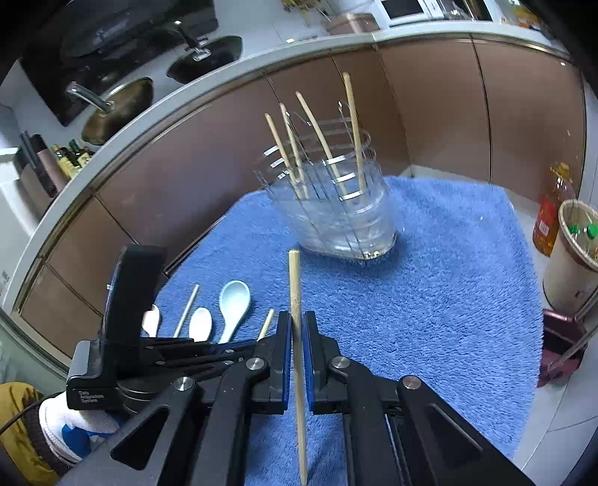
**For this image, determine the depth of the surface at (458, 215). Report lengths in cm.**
approx. 24.3cm

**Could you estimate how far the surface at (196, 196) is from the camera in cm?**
approx. 55.4cm

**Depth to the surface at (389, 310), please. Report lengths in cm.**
approx. 21.1cm

